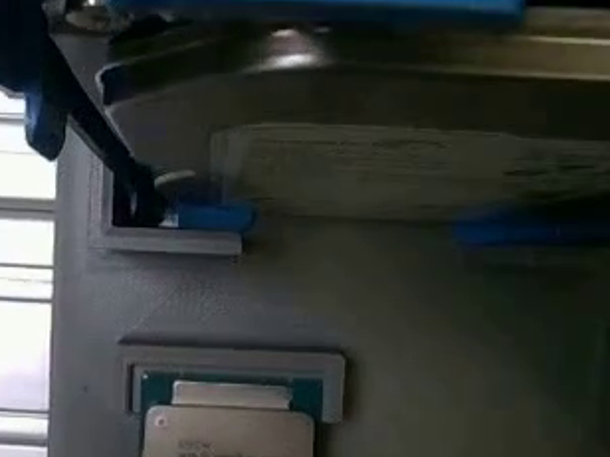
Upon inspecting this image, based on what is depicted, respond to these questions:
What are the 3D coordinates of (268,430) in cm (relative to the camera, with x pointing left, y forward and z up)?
(0.9, 18.6, -4.9)

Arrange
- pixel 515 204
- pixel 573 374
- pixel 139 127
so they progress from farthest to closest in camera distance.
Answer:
pixel 573 374 → pixel 515 204 → pixel 139 127

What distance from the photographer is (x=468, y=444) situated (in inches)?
8.08

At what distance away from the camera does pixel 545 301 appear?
208 millimetres

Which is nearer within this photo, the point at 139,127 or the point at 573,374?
the point at 139,127

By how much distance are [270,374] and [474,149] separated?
11.2 centimetres

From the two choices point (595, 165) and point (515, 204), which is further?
point (515, 204)

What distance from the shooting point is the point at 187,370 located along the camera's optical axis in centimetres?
18.8

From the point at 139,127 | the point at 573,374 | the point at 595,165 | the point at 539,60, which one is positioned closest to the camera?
the point at 539,60

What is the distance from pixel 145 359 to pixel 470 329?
8.3 cm

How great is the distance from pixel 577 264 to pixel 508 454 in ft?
0.173

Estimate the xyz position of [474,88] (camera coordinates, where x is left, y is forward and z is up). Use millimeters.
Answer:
(-13, 64, 11)

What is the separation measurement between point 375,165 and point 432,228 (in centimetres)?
10.3

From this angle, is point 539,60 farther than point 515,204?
No

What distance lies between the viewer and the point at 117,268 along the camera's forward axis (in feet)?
0.642

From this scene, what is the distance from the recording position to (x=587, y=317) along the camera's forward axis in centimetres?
20.9

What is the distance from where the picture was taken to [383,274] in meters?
0.204

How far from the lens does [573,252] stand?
188 millimetres

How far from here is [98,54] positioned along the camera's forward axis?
6.9 centimetres

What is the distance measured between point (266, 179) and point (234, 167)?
0.013 metres

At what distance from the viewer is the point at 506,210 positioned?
0.554ft

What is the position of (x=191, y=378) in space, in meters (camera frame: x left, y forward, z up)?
(0.028, 0.187, -0.037)

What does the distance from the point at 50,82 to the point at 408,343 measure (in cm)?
14.9
